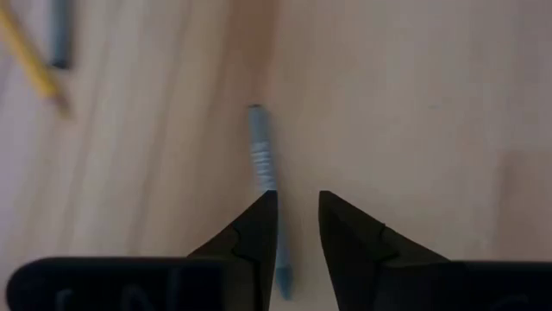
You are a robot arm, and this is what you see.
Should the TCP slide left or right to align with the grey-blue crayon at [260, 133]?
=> Left
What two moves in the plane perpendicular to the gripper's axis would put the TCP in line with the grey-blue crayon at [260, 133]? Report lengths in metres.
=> 0.02 meters to the left, 0.02 meters up
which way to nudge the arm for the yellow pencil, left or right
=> Left
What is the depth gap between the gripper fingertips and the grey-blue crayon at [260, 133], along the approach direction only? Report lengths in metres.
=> 0.03 meters
